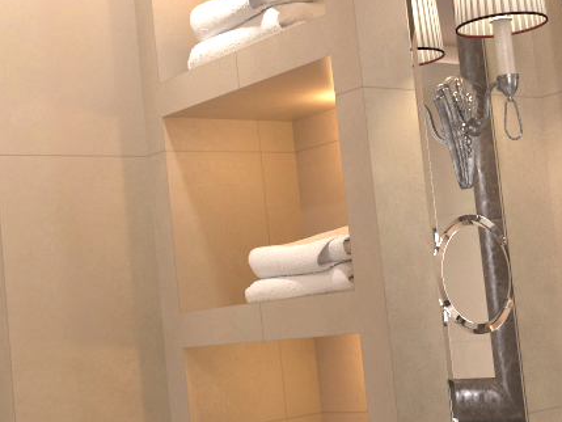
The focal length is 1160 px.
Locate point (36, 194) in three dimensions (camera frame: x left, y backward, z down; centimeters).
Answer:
(52, -253, -4)

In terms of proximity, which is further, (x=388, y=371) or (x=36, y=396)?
(x=36, y=396)

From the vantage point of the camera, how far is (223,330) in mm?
2486

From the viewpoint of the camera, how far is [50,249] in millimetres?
2537

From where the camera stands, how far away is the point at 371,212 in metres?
2.10

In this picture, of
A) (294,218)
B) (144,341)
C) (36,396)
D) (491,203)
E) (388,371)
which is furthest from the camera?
(294,218)

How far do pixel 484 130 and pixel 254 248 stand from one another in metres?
0.76

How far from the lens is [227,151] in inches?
109

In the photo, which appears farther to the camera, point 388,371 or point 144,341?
point 144,341

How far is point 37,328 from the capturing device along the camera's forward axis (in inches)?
98.2

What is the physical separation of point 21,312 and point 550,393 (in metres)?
1.11

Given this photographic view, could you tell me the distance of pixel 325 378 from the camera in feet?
9.21

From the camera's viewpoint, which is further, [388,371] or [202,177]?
[202,177]

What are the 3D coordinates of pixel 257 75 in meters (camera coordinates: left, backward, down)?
(0.05, -2.37, -0.28)

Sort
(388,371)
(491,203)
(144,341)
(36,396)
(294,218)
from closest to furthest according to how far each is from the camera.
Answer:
(388,371), (491,203), (36,396), (144,341), (294,218)

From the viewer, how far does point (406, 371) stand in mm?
2087

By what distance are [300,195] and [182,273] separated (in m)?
0.40

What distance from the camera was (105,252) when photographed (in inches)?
103

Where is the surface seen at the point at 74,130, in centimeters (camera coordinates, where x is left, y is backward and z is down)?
(46, -261, -18)

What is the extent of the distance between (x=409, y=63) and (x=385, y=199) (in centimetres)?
28

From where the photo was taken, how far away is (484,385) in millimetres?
2195

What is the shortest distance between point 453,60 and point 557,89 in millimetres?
262

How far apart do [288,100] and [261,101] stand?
6 centimetres
